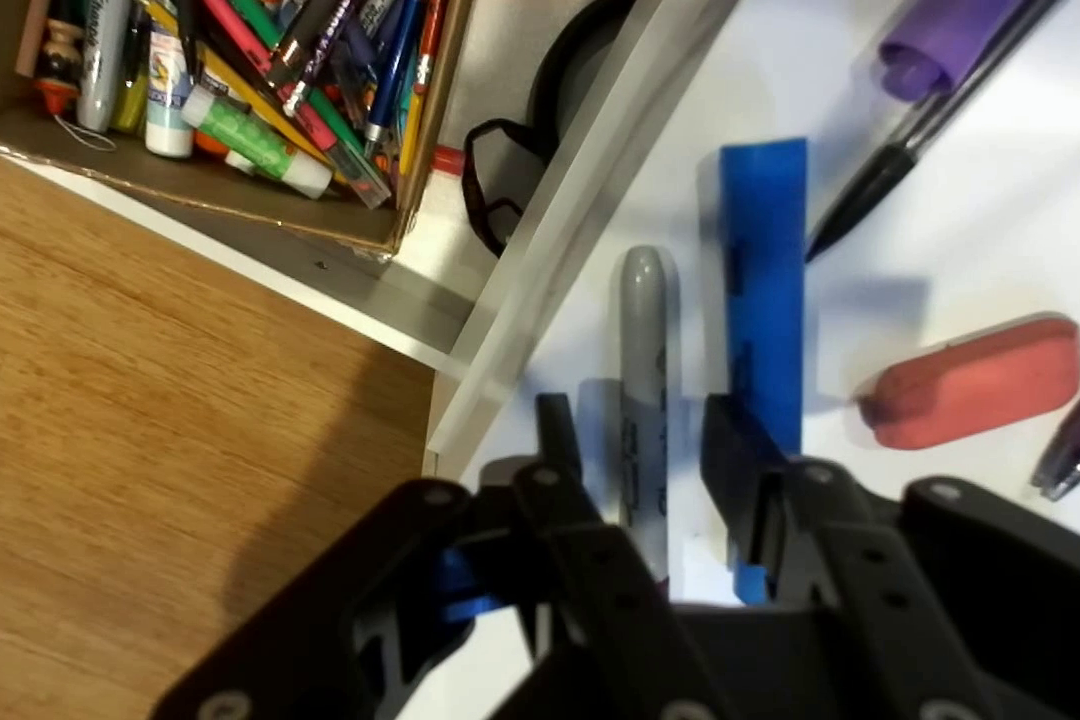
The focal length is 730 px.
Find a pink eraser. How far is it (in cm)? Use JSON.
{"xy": [1005, 376], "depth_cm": 18.0}
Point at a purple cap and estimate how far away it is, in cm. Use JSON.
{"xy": [929, 51], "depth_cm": 15.0}
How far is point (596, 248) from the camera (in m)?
0.174
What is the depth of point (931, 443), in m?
0.186
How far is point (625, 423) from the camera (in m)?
0.183
